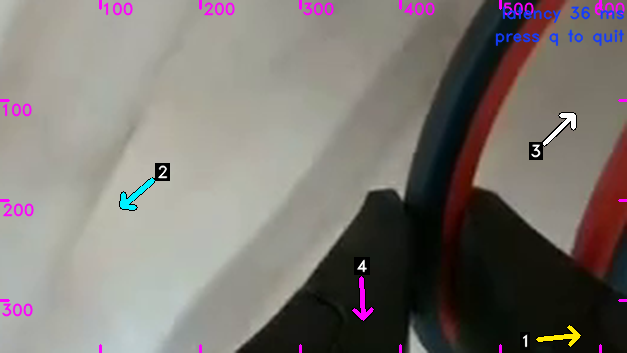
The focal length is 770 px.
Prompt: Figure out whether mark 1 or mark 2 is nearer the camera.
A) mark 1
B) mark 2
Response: A

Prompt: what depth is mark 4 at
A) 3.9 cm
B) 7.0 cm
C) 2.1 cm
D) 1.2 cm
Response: B

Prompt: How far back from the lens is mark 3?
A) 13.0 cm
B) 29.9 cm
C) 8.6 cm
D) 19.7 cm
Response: A

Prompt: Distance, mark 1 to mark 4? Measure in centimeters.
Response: 1.8 cm

